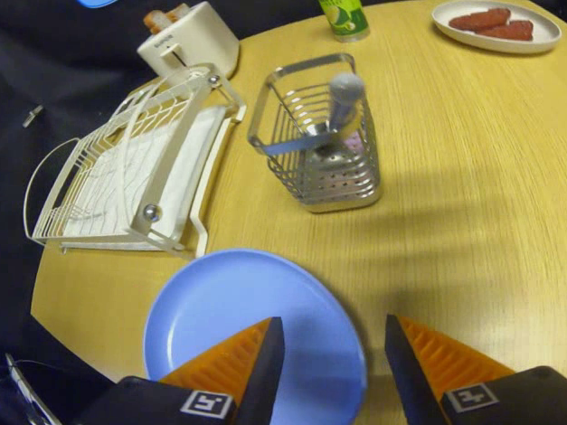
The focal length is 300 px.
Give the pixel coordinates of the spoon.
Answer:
(340, 108)

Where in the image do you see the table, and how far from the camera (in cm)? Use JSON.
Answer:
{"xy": [517, 212], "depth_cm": 16.6}

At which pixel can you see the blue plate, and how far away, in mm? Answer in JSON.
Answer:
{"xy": [231, 300], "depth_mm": 231}

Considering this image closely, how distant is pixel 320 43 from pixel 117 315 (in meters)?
0.547

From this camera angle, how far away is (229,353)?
109 mm

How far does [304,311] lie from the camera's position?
0.653 ft

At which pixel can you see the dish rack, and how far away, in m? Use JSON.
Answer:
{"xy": [132, 172], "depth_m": 0.435}

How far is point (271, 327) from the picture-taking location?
13.8 centimetres

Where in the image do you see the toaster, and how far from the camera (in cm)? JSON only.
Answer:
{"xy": [192, 39], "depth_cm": 38.1}

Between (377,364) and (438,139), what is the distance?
0.709ft

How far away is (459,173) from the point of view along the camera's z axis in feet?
0.671

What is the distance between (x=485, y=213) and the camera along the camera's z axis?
17.9 cm

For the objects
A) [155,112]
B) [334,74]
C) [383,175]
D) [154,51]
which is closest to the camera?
[383,175]

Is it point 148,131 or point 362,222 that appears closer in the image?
point 362,222

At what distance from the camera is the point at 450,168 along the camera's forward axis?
0.690ft

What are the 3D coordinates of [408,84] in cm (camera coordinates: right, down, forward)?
(13.4, -16.6, 28.2)

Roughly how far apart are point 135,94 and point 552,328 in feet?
2.995

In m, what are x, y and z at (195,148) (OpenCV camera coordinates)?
(-0.118, -0.094, 0.373)

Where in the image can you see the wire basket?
[317, 140]

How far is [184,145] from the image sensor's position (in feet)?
1.288

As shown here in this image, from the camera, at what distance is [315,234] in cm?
23.9

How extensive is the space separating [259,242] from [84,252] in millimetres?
358

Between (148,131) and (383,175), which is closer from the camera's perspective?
(383,175)
